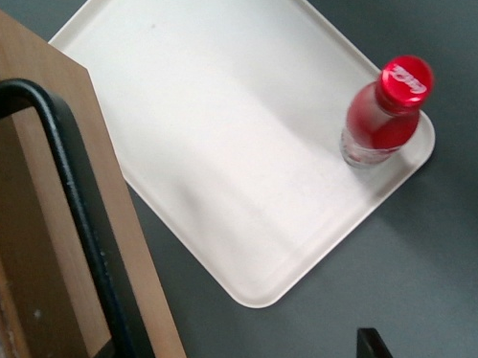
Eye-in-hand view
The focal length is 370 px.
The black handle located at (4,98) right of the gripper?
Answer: nope
